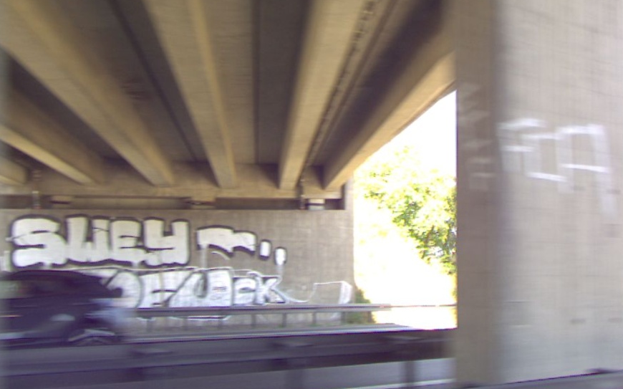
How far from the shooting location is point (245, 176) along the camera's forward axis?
96.2 ft

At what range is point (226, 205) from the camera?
92.9ft

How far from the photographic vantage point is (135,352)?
5.69 m

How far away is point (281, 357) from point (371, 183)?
45.8 metres

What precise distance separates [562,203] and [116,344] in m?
3.85

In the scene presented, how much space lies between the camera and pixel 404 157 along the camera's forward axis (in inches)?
1962

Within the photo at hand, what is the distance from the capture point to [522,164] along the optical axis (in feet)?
18.7

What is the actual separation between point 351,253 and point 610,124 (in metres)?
25.5

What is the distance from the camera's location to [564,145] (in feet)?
19.7

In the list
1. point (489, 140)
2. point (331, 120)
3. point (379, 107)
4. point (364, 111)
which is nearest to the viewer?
point (489, 140)

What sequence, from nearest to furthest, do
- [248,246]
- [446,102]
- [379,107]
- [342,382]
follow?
[446,102] < [342,382] < [379,107] < [248,246]

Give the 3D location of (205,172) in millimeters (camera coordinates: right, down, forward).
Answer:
(-4274, -838, 28194)

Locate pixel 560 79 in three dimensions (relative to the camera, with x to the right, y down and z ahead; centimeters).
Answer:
(203, -89, 601)

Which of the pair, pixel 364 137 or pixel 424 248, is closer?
pixel 364 137

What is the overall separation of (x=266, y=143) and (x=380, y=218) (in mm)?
15906

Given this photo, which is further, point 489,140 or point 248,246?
point 248,246

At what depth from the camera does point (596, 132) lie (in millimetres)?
6274

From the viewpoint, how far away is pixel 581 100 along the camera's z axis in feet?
20.4

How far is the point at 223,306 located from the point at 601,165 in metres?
9.11

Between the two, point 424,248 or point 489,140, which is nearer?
point 489,140

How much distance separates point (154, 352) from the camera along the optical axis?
18.4ft

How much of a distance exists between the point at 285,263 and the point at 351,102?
10.2 meters

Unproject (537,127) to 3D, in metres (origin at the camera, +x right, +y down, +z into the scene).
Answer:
(1.79, -0.50, 5.80)
